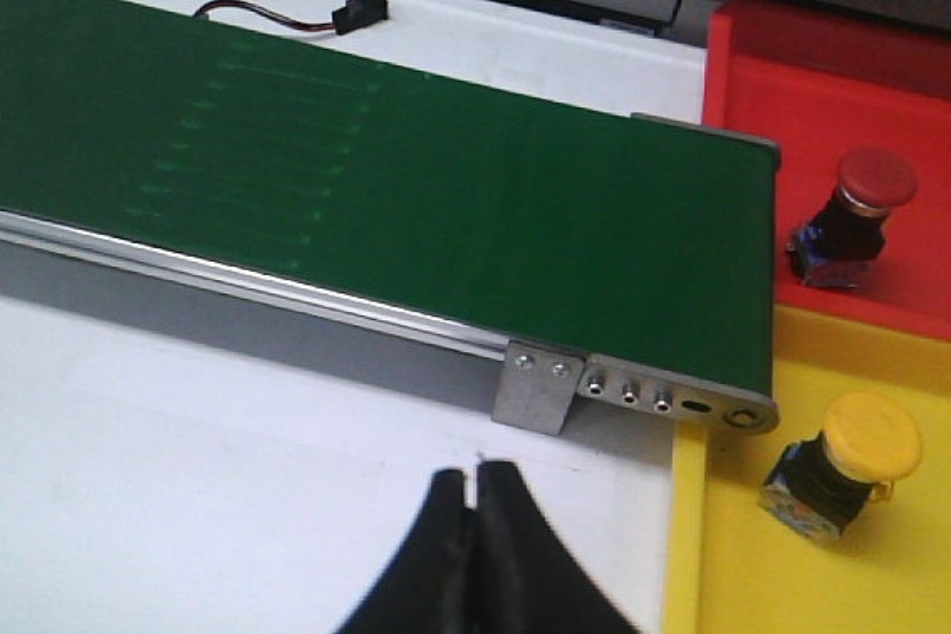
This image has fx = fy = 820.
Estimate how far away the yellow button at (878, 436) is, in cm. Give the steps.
True span ≈ 3.6 cm
Edge pixels: (824, 436), (919, 436)
Span in the image = 919 - 824 = 95 px
Distance = focal length * true span / span in the image = 820 * 3.6 / 95 = 31.1 cm
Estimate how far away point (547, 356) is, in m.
0.343
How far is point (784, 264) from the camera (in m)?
0.458
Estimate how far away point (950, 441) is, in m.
0.407
